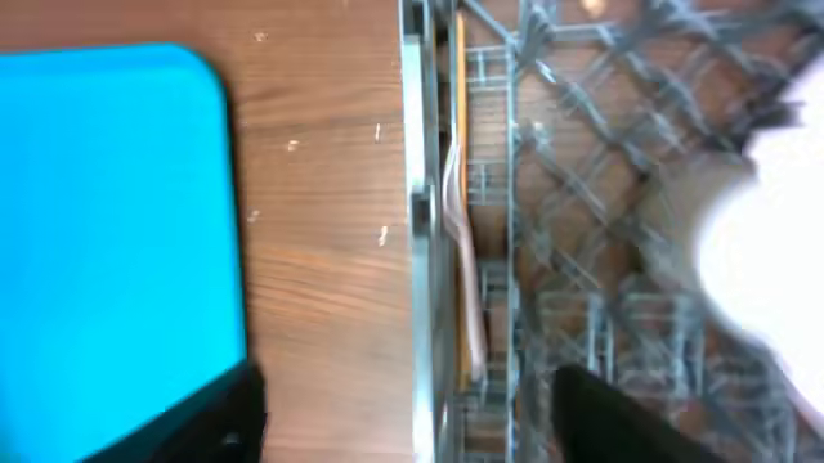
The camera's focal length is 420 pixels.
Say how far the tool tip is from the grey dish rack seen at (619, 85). 25.0 cm, roughly.
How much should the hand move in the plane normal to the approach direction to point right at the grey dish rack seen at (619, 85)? Go 13.3 cm to the right and 4.5 cm up.
